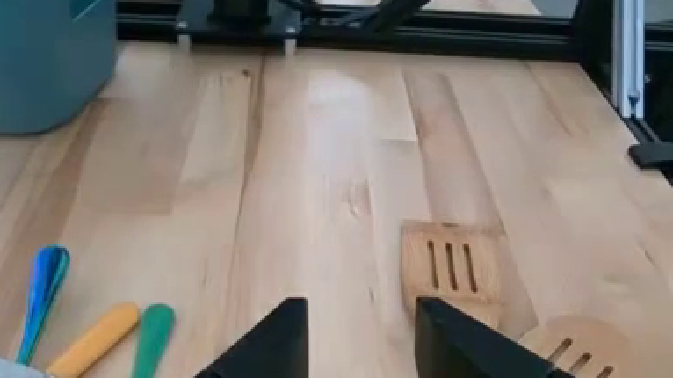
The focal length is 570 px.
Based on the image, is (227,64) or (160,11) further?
(160,11)

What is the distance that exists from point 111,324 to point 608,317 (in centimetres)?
29.0

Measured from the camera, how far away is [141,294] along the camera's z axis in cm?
32.5

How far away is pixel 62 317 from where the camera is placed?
1.010ft

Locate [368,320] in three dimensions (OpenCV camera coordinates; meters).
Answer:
(0.018, 0.076, 0.326)

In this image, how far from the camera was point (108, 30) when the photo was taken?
49.4cm

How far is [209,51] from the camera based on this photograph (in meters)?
0.580

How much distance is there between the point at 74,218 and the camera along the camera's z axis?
37.1cm

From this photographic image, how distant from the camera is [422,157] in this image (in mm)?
462

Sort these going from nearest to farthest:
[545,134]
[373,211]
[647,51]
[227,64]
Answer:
[373,211]
[545,134]
[227,64]
[647,51]

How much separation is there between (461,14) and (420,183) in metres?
0.297

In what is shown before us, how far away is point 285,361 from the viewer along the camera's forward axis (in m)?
0.076

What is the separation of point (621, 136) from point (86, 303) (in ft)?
1.495

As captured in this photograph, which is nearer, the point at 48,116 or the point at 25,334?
the point at 25,334

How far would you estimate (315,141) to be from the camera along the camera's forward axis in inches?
18.41

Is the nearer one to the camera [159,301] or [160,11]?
[159,301]

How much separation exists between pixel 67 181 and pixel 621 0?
52.3 cm

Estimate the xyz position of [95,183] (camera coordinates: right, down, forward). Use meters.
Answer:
(-0.174, -0.004, 0.403)

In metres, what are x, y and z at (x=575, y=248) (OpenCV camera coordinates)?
(0.162, 0.041, 0.391)

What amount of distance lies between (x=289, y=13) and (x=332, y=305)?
37.7 cm

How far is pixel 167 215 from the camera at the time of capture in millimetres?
382

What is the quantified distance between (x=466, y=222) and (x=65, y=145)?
0.310m

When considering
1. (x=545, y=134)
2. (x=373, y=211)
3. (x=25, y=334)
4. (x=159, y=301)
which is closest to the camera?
(x=25, y=334)
